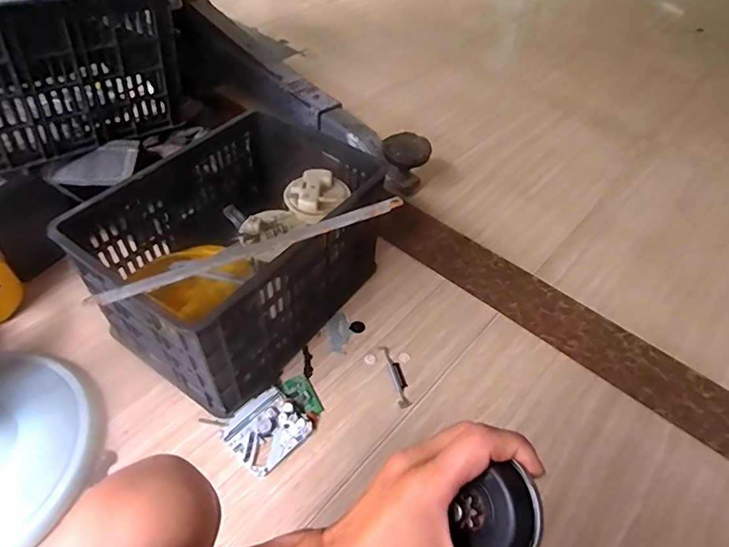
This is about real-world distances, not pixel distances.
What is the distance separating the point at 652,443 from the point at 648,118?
43.02 inches

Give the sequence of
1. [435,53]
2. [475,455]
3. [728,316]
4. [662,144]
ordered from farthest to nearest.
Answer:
[435,53], [662,144], [728,316], [475,455]

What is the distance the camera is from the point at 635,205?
1.272 metres

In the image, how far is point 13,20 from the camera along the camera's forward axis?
777 millimetres

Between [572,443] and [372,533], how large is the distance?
699 millimetres

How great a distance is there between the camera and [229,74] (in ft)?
5.220

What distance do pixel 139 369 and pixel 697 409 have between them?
1.017 meters

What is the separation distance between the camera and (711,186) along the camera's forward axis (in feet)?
4.280

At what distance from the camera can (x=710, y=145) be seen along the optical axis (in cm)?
143.1

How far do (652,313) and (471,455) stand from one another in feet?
3.111

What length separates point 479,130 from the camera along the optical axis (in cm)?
148.4

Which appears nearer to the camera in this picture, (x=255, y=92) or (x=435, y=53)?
(x=255, y=92)

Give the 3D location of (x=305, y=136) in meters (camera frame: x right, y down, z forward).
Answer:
(-0.116, -0.269, 0.980)

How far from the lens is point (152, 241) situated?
0.957m

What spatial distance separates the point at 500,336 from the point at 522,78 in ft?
3.849

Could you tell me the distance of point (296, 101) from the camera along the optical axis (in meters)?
1.385

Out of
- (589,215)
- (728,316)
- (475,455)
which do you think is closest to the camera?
(475,455)

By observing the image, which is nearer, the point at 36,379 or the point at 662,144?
the point at 36,379

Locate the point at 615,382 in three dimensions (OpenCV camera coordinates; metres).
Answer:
(0.477, 0.208, 0.937)

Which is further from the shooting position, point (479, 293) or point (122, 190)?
point (479, 293)

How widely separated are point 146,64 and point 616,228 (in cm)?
111.1

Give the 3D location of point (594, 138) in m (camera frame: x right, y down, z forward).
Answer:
(0.684, -0.402, 1.474)

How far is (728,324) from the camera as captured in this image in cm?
102.7
